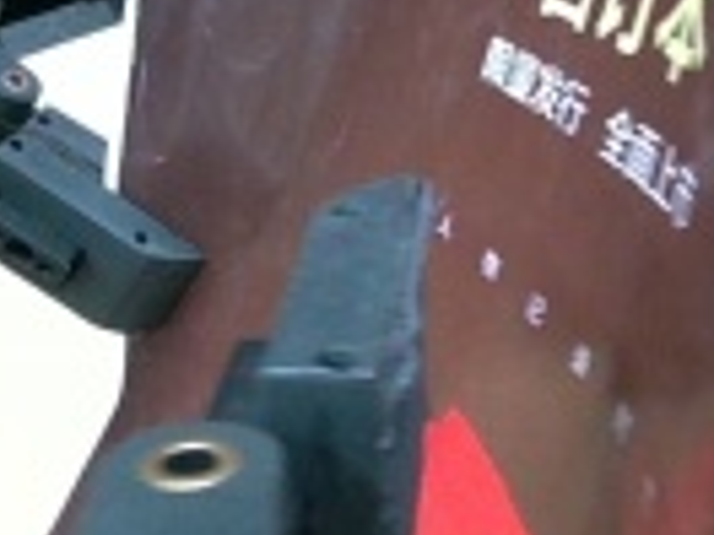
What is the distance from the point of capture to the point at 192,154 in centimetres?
22.1

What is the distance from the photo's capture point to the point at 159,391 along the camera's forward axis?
231 millimetres

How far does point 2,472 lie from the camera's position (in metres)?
0.302

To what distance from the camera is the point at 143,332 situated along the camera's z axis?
0.227 m

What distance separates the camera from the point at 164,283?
0.218m
